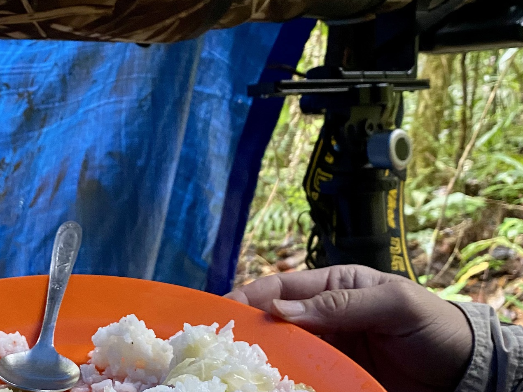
Prompt: The metal spoon located at (43, 352) is how far from the camera?
Response: From the look of it, the metal spoon located at (43, 352) is 0.456 m from the camera.

